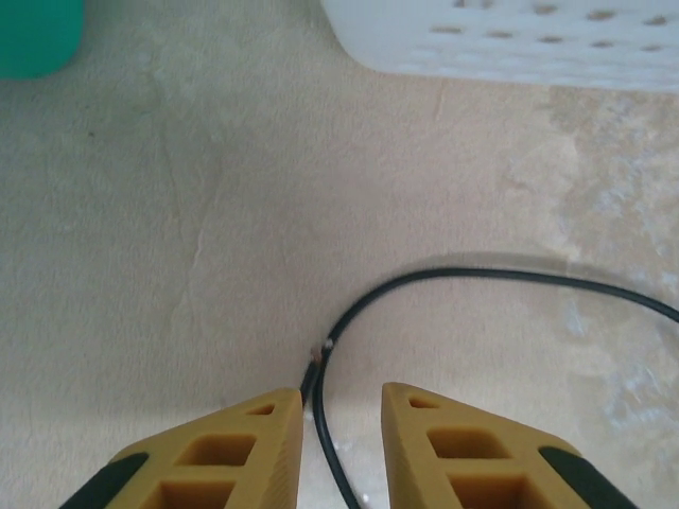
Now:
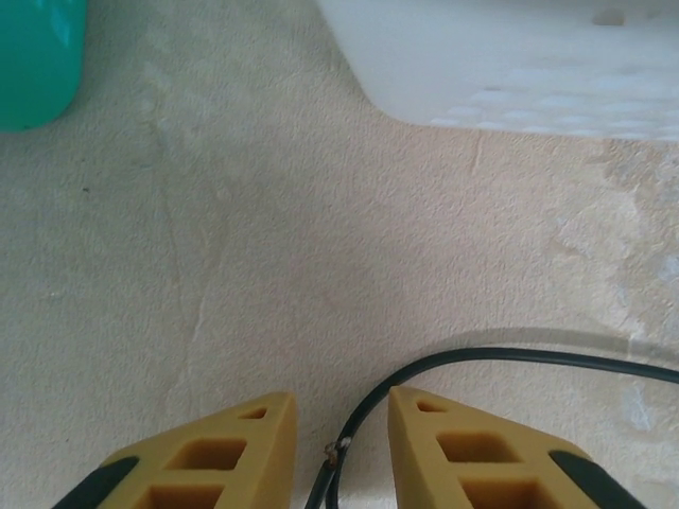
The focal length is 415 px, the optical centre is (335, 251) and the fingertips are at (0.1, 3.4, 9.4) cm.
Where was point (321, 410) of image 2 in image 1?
[307, 324]
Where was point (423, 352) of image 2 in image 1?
[394, 273]
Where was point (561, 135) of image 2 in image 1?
[513, 83]
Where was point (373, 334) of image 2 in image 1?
[351, 259]
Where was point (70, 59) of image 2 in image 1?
[71, 13]
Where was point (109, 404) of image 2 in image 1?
[121, 323]
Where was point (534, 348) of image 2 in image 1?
[488, 268]
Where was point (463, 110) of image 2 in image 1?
[423, 57]
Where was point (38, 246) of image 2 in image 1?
[49, 185]
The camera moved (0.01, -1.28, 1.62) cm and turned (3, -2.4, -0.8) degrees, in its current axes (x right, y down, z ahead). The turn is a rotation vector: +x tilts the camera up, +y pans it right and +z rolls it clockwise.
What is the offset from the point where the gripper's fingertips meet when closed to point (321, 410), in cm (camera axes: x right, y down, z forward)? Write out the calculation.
In image 1: (307, 324)
Lens distortion: small
Corrected for the turn = (307, 324) rotated by (-3, 2.4, 0.8) degrees = (323, 346)
Shift in y = 346 - 410 = -64 px
Pixels from centre = 346 - 251 = 95 px
Depth = (focal length * move down - pixels from centre * move ahead) / shift = (415 * (-1.28) - 95 * 1.62) / (-64) = (-531.2 - 153.9) / (-64) = -685.1 / (-64) = 10.7 cm
Right of the camera = (x - centre x) * depth / focal length = (321 - 335) * 10.7 / 415 = -0.4 cm
Down from the camera = (y - centre y) * depth / focal length = (410 - 251) * 10.7 / 415 = 4.1 cm
Offset = (right, down, depth) - fingertips = (-0.4, 4.1, 10.7) - (0.1, 3.4, 9.4) = (-0.5, 0.7, 1.3) cm
Is that point where the fingertips would close? maybe
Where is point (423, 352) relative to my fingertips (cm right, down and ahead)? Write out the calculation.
In image 1: (394, 273)
Lens distortion: small
Corrected for the turn = (394, 273) rotated by (-3, 2.4, 0.8) degrees = (412, 296)
Shift in y = 296 - 352 = -56 px
Pixels from centre = 296 - 251 = 45 px
Depth = (focal length * move down - pixels from centre * move ahead) / shift = (415 * (-1.28) - 45 * 1.62) / (-56) = (-531.2 - 72.9) / (-56) = -604.1 / (-56) = 10.8 cm
Right of the camera = (x - centre x) * depth / focal length = (423 - 335) * 10.8 / 415 = 2.3 cm
Down from the camera = (y - centre y) * depth / focal length = (352 - 251) * 10.8 / 415 = 2.6 cm
Offset = (right, down, depth) - fingertips = (2.3, 2.6, 10.8) - (0.1, 3.4, 9.4) = (2.2, -0.8, 1.4) cm
Is that point where the fingertips would close? no
